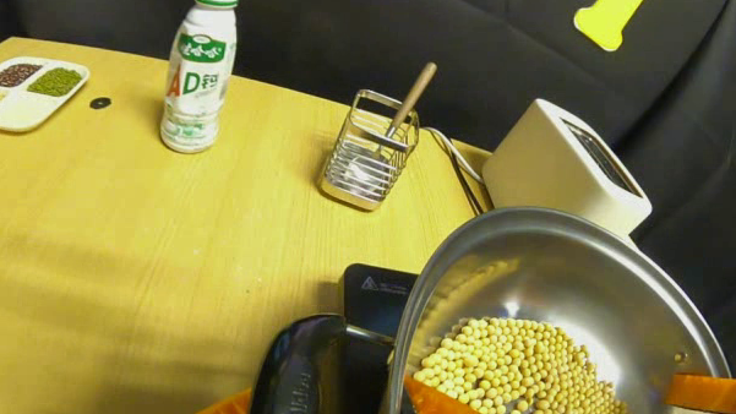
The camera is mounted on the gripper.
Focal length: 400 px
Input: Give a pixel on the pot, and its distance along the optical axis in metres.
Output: x=563, y=334, 0.250 metres
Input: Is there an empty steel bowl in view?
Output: no
